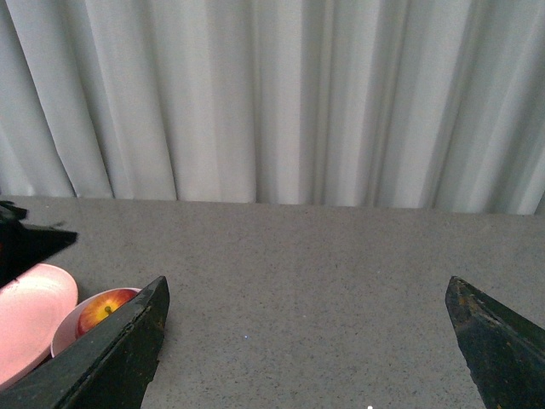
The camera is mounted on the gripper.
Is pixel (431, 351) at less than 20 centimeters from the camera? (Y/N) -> N
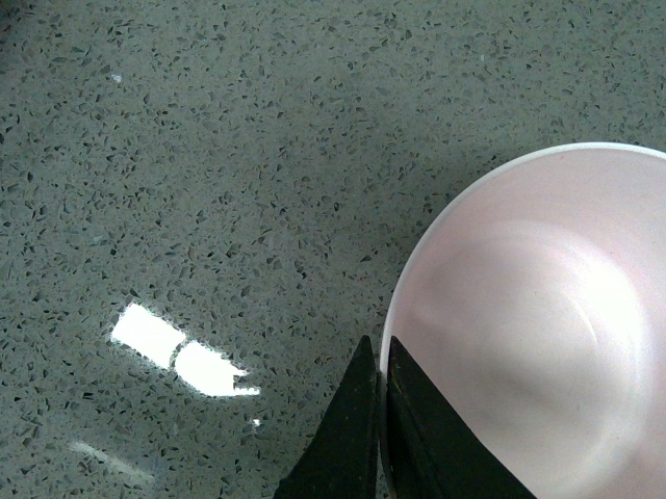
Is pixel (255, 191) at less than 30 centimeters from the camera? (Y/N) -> Y
